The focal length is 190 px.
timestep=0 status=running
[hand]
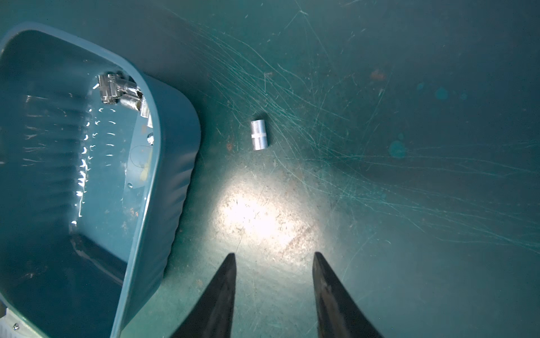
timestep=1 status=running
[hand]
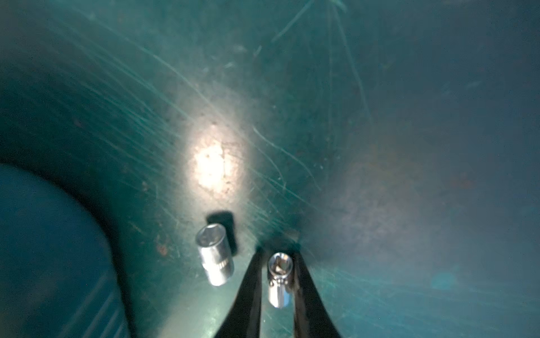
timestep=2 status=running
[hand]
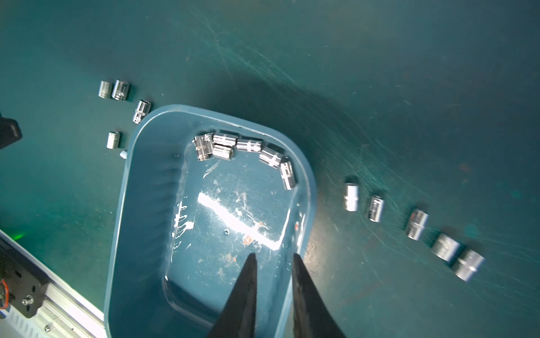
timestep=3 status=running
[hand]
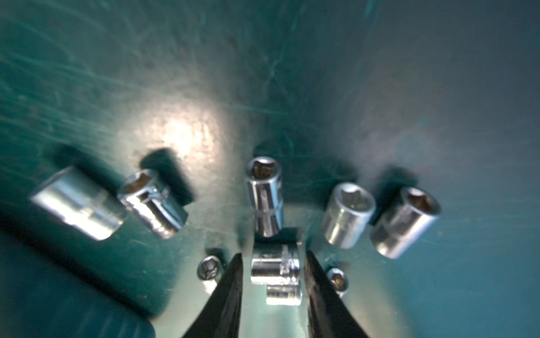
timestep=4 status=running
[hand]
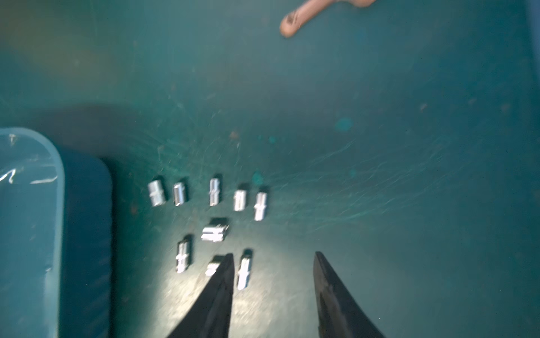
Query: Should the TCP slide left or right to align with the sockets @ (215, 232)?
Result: left
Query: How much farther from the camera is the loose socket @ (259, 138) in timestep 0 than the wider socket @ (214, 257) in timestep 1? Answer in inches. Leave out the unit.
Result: 3.2
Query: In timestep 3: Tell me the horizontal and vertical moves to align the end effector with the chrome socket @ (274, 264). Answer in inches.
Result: 0.1 to the right, 0.6 up
